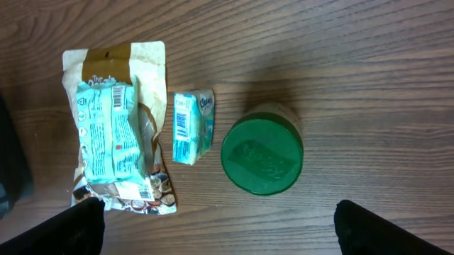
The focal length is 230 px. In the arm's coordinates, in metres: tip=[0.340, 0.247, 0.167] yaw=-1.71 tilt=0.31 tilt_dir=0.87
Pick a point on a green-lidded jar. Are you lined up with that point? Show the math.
Green-lidded jar: pixel (262, 144)
Spot straight below the gripper: (255, 141)
Gap right in the image ~ 0.006 m
Gap up in the image ~ -0.001 m
Image right, in the arm's axes = (cos(yaw), sin(yaw)) = (cos(-1.71), sin(-1.71)) = (-0.139, -0.990)
Image up, in the arm's axes = (-sin(yaw), cos(yaw)) = (0.990, -0.139)
Move = gap right * image right + gap up * image up = 0.006 * (-0.139, -0.990) + (-0.001) * (0.990, -0.139) = (-0.002, -0.006) m
Target = tip + move = (0.340, 0.247) + (-0.002, -0.006) = (0.338, 0.241) m
Length of the move = sqrt((-0.002)**2 + (-0.006)**2) = 0.006 m
Lined up (within 0.02 m)? 0.006 < 0.02, so yes
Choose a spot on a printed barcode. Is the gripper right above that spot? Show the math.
Printed barcode: pixel (118, 88)
Spot straight below the gripper: (255, 141)
Gap right in the image ~ -0.167 m
Gap up in the image ~ 0.031 m
Image right, in the arm's axes = (cos(yaw), sin(yaw)) = (cos(-1.71), sin(-1.71)) = (-0.139, -0.990)
Image up, in the arm's axes = (-sin(yaw), cos(yaw)) = (0.990, -0.139)
Move = gap right * image right + gap up * image up = -0.167 * (-0.139, -0.990) + 0.031 * (0.990, -0.139) = (0.054, 0.161) m
Target = tip + move = (0.340, 0.247) + (0.054, 0.161) = (0.394, 0.408) m
Length of the move = sqrt(0.054**2 + 0.161**2) = 0.170 m
Lined up (within 0.02 m)? 0.170 >= 0.02, so no
